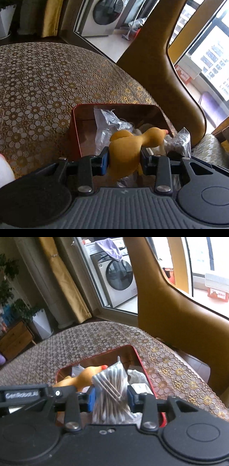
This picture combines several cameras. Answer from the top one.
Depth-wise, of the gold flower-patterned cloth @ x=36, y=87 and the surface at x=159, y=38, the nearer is the gold flower-patterned cloth @ x=36, y=87.
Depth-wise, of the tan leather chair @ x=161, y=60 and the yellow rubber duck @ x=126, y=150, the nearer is the yellow rubber duck.
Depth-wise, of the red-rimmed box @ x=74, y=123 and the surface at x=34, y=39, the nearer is the red-rimmed box @ x=74, y=123.
